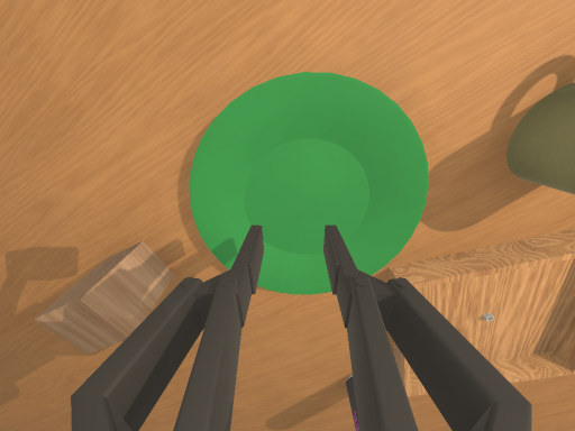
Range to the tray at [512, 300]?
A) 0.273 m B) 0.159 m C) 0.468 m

A

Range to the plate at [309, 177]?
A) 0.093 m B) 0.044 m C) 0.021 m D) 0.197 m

D

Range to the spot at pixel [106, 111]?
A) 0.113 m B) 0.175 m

B

